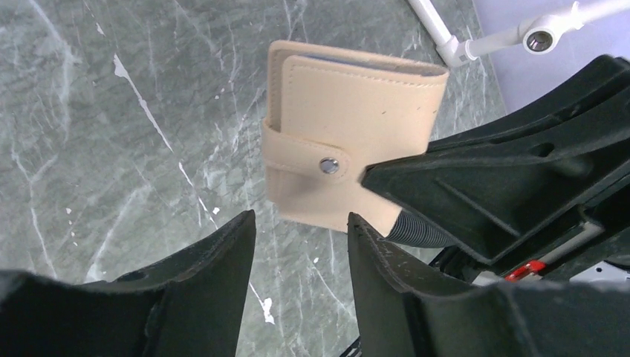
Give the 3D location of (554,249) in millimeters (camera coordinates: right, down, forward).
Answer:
(110, 31, 144)

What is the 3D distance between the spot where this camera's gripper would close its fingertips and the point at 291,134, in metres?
0.042

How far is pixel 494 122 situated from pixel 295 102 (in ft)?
0.329

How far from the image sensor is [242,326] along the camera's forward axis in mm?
356

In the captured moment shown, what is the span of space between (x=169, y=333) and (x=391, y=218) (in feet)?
0.478

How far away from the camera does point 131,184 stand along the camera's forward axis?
0.993 ft

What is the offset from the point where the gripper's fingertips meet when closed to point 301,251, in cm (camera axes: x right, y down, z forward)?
(-1.0, 7.0, 24.7)

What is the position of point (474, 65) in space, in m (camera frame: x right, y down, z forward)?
(0.297, -0.214, 0.591)

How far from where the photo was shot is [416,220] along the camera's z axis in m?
0.436

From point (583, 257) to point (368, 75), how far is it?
124 millimetres

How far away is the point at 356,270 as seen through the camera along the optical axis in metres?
0.114

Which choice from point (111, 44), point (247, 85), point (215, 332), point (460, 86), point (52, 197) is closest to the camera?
point (215, 332)

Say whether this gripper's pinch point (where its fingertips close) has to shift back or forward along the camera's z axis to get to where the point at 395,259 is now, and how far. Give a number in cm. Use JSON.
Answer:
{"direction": "back", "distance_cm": 6.0}

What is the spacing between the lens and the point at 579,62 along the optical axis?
553 mm

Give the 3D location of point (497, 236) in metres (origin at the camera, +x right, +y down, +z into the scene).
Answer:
(0.095, 0.029, 0.164)

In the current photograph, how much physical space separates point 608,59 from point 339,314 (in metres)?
0.380

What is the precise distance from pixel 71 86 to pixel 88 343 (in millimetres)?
316

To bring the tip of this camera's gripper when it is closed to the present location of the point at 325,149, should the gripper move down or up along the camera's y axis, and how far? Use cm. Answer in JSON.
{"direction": "up", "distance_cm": 3.3}

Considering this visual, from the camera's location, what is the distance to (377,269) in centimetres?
8.3

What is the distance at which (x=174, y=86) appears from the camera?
32.3 cm

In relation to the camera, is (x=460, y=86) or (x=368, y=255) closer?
(x=368, y=255)

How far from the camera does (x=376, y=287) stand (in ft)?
0.268

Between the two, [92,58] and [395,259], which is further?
[92,58]

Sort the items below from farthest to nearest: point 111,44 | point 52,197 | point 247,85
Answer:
1. point 247,85
2. point 111,44
3. point 52,197

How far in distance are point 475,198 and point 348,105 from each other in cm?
7.8

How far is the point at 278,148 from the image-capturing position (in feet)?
0.539

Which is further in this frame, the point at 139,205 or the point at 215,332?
the point at 139,205
